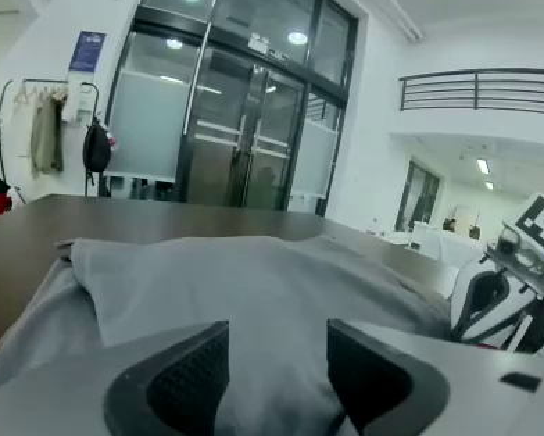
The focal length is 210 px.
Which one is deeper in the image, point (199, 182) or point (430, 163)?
Point (430, 163).
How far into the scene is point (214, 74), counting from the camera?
Approx. 2.33 m.
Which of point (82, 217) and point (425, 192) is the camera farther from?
Point (425, 192).
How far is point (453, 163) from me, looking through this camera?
Approx. 4.94 m.
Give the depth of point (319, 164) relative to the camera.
Approx. 3.57 m.
